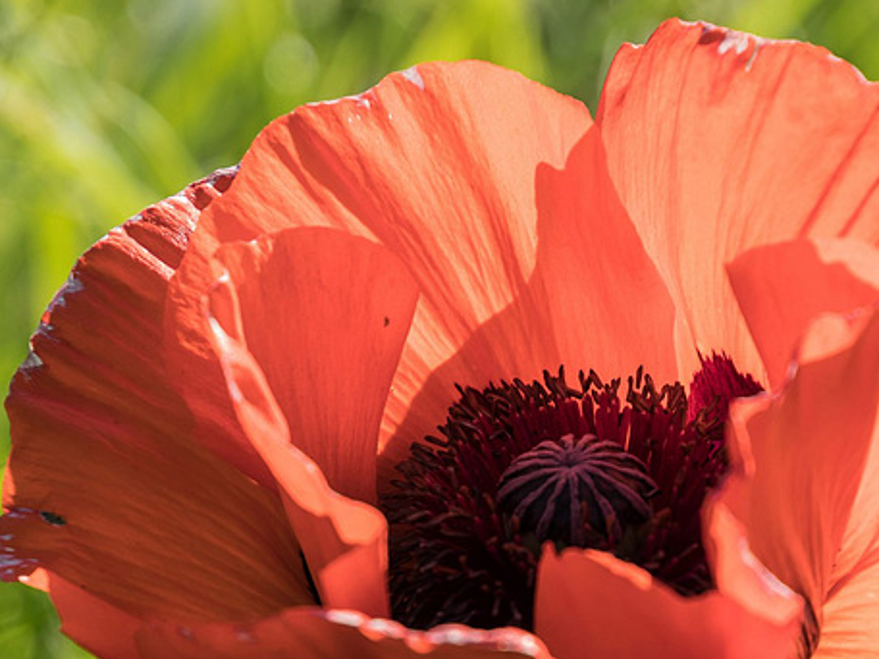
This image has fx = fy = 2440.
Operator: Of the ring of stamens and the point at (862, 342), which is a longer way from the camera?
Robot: That would be the ring of stamens.
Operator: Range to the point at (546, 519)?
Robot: I'd estimate 11 inches.
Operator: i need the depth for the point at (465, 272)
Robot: 12 inches, roughly.
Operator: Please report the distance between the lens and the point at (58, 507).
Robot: It's roughly 10 inches from the lens.
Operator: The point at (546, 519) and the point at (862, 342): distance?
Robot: They're about 2 inches apart.
